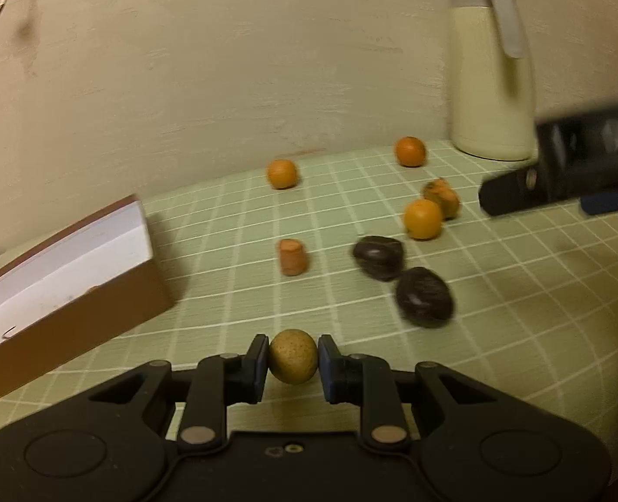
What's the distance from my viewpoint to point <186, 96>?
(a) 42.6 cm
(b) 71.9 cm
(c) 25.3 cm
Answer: a
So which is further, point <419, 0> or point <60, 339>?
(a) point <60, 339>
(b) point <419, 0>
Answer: b
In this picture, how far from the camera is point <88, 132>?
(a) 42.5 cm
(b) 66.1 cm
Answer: a
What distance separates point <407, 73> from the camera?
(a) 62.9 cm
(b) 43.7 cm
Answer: b
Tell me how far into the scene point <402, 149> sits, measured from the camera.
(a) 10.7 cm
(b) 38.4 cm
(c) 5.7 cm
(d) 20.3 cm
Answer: b
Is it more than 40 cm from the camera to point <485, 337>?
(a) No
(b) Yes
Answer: a
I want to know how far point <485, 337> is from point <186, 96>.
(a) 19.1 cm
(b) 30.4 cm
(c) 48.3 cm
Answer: c
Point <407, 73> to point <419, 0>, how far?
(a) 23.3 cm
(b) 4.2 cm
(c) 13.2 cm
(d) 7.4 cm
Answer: c
